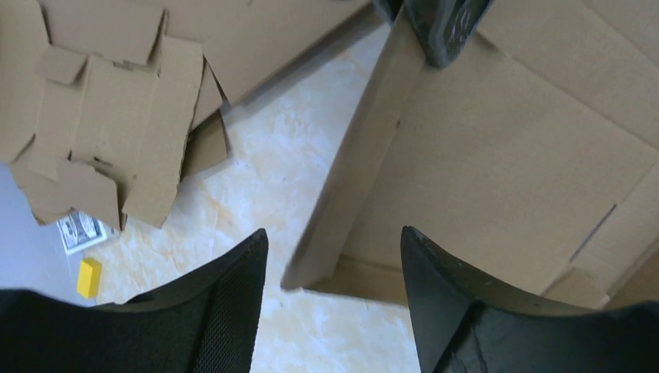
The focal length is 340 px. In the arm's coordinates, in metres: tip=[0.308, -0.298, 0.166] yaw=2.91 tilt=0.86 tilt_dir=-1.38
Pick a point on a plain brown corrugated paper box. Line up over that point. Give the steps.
Plain brown corrugated paper box: at (497, 155)
Where the gripper would land: (335, 230)
Gap right in the image ≈ 0.064 m
Gap up in the image ≈ 0.033 m
Image right, in the arm's axes = (cos(yaw), sin(yaw)) = (cos(2.91), sin(2.91)) = (-0.973, 0.230)
Image up, in the arm's axes = (-sin(yaw), cos(yaw)) = (-0.230, -0.973)
Move = gap right × image right + gap up × image up = 0.064 × (-0.973, 0.230) + 0.033 × (-0.230, -0.973) = (-0.070, -0.017) m
Target = tip + move = (0.308, -0.298) + (-0.070, -0.017) = (0.238, -0.315) m
Length of the move = √((-0.070)² + (-0.017)²) = 0.072 m
Lined up before moving (within 0.02 m)? 0.072 ≥ 0.02, so no
